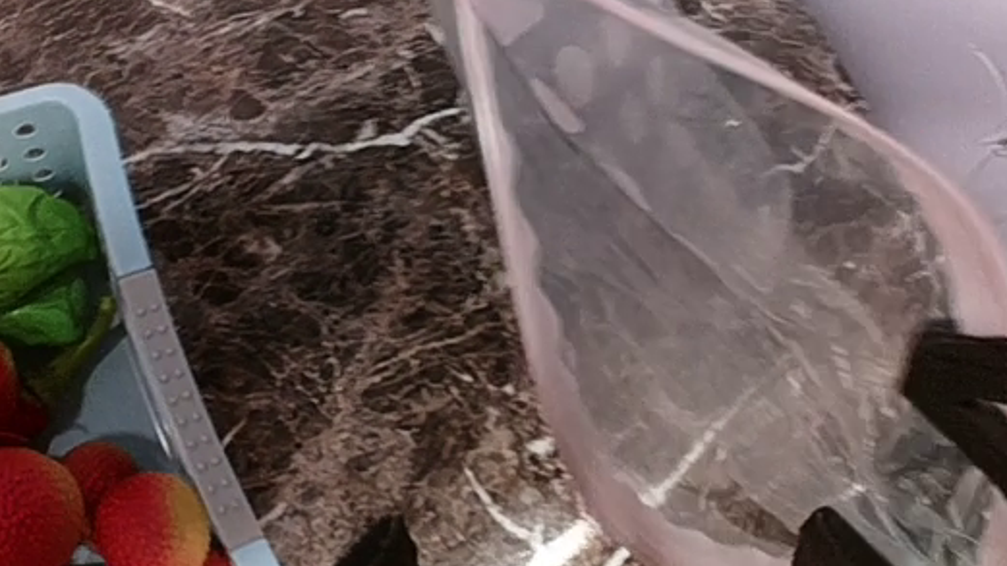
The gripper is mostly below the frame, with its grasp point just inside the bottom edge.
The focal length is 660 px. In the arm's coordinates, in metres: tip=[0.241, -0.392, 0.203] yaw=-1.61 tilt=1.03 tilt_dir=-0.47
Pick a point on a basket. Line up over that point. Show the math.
Basket: pixel (55, 132)
Going straight down, the gripper lands at: (339, 514)
Error right in the image ≈ -0.128 m
Error up in the image ≈ 0.100 m
Image right, in the arm's axes = (cos(yaw), sin(yaw)) = (cos(-1.61), sin(-1.61)) = (-0.039, -0.999)
Image up, in the arm's axes = (-sin(yaw), cos(yaw)) = (0.999, -0.039)
Move = error right · image right + error up · image up = -0.128 · (-0.039, -0.999) + 0.100 · (0.999, -0.039) = (0.105, 0.124) m
Target = tip + move = (0.241, -0.392) + (0.105, 0.124) = (0.346, -0.268) m
Length of the move = √(0.105² + 0.124²) = 0.162 m
Lined up before moving (within 0.02 m)? 0.162 ≥ 0.02, so no
